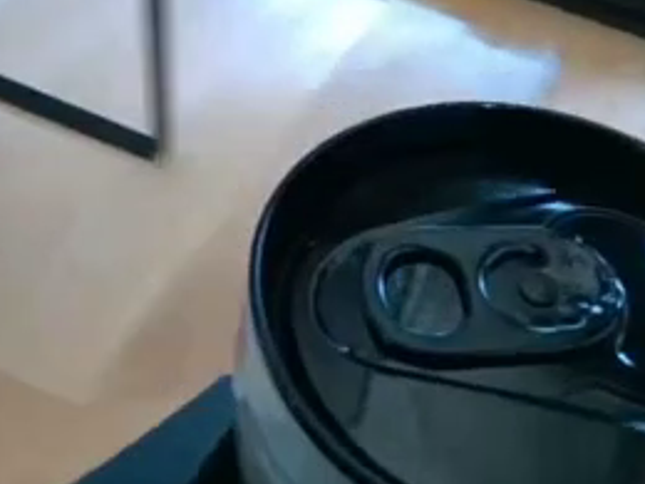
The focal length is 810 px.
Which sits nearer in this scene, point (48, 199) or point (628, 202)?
point (628, 202)

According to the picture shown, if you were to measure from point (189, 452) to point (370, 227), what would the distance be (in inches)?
1.19

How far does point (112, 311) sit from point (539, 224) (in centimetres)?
19.6

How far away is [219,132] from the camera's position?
324 mm

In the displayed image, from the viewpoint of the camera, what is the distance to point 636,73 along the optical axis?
0.39m

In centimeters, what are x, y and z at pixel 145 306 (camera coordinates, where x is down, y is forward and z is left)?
(2.1, 26.1, 5.7)

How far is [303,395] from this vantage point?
0.07 m

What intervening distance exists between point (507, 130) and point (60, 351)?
7.44 inches

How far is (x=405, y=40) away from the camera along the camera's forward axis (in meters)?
0.39

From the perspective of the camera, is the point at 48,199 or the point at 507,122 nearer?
the point at 507,122

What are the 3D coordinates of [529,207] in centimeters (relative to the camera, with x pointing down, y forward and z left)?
(-0.4, 9.0, -2.3)

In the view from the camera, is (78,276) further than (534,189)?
Yes

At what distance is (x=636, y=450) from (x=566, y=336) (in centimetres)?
1.2

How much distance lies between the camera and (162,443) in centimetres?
8.2

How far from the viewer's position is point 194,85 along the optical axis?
343 millimetres

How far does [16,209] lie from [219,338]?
8.9 centimetres

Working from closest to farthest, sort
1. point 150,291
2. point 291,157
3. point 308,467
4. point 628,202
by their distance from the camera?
point 308,467 → point 628,202 → point 150,291 → point 291,157

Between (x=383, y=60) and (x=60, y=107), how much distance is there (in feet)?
0.47

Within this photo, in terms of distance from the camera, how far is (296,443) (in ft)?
0.23

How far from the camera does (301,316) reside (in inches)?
3.06

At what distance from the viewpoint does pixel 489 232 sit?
0.08 m

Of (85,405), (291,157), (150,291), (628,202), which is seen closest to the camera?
(628,202)

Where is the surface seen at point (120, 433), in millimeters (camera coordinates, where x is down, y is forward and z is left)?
(54, 229, 57)
